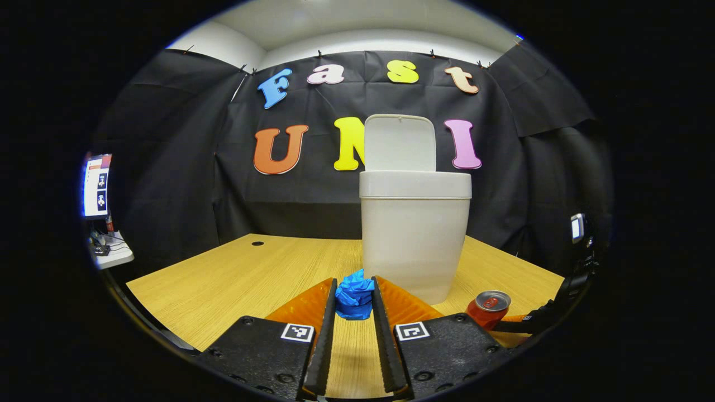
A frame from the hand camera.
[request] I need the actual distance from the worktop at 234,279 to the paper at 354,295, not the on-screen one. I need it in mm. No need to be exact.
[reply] roughly 403 mm
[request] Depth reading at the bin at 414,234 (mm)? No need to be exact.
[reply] roughly 255 mm
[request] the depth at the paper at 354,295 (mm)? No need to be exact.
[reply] roughly 118 mm
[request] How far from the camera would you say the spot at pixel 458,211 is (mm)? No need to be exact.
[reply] roughly 247 mm
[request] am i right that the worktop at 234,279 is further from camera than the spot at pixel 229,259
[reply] no
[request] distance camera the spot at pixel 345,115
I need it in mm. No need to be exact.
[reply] roughly 753 mm
